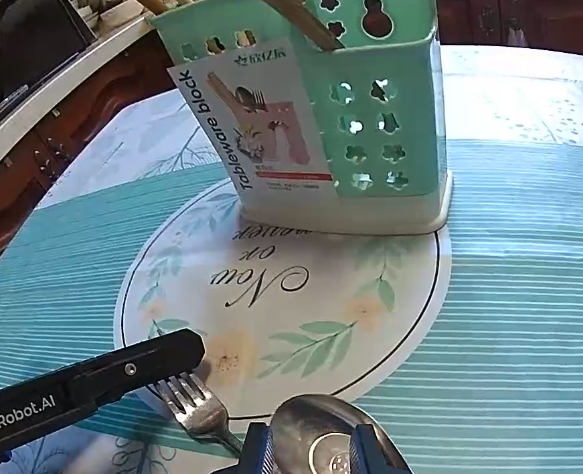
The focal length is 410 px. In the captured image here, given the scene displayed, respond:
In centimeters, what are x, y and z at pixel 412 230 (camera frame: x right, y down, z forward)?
(6.6, -0.5, 22.0)

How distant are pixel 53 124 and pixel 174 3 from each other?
0.513 meters

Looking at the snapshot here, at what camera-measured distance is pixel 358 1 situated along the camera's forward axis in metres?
0.186

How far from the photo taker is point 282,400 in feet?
0.551

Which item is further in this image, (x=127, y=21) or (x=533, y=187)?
(x=127, y=21)

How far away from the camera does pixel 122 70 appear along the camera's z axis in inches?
28.85

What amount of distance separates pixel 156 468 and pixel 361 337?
0.115 meters

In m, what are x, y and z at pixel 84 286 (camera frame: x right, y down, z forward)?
(-0.157, 0.030, 0.281)

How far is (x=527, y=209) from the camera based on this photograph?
0.690ft

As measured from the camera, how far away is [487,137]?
27.2 centimetres

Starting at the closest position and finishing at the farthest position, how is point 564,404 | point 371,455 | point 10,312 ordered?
point 371,455
point 564,404
point 10,312

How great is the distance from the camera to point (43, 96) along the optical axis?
1.772 feet

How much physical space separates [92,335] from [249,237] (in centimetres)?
12.1

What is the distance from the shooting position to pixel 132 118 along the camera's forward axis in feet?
1.746

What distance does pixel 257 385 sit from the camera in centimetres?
17.8

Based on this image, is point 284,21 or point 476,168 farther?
point 476,168

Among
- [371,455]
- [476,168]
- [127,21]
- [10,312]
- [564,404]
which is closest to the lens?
[371,455]

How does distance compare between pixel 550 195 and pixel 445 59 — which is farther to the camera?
pixel 445 59

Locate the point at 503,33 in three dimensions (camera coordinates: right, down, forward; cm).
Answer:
(40.1, -43.5, 66.7)

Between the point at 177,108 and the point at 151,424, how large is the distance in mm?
413

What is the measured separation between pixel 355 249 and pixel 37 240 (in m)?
0.336

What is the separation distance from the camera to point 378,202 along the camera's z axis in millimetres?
219

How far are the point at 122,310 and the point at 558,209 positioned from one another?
277 mm
